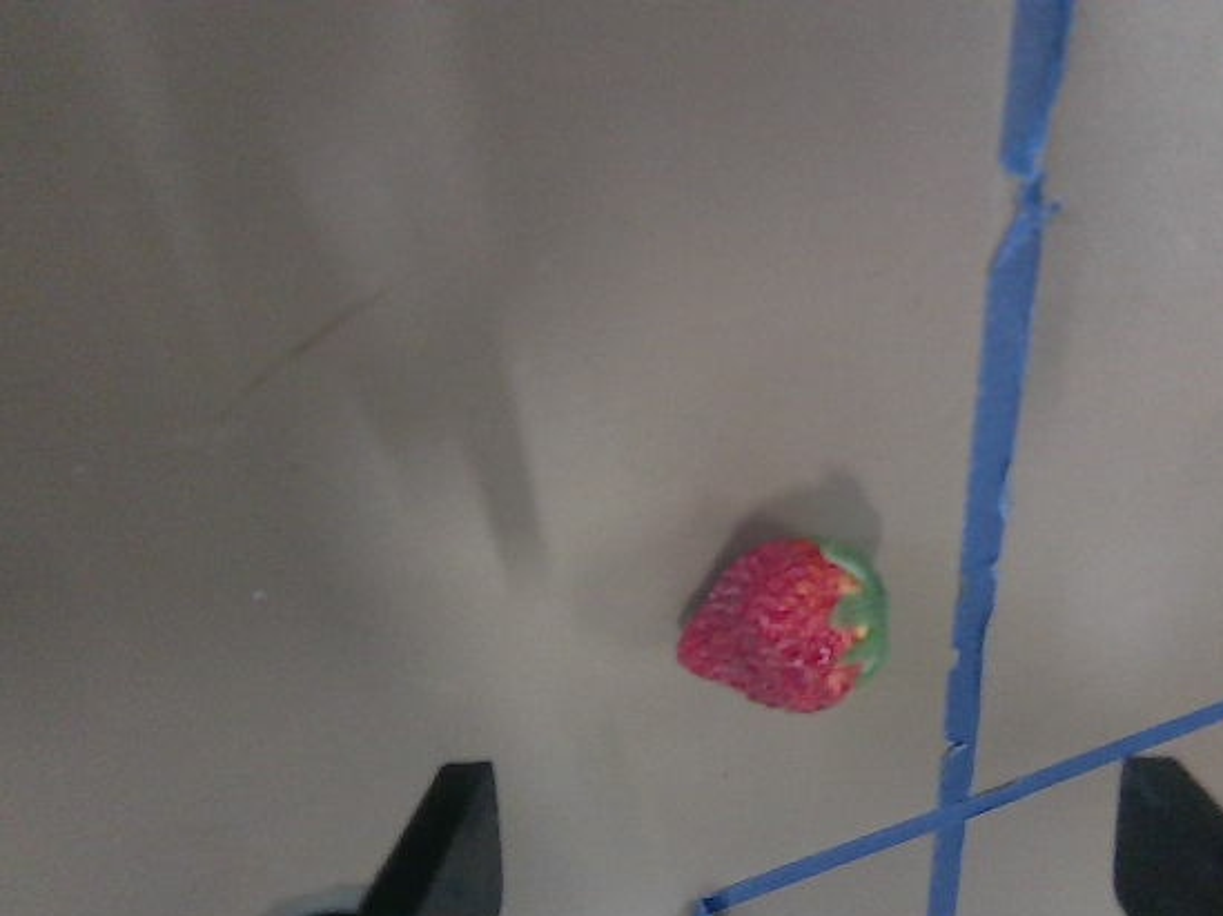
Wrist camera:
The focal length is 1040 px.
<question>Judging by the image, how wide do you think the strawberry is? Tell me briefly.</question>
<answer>About 1.2 in across.</answer>
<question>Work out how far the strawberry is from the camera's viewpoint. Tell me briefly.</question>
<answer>It's 6.9 in away.</answer>
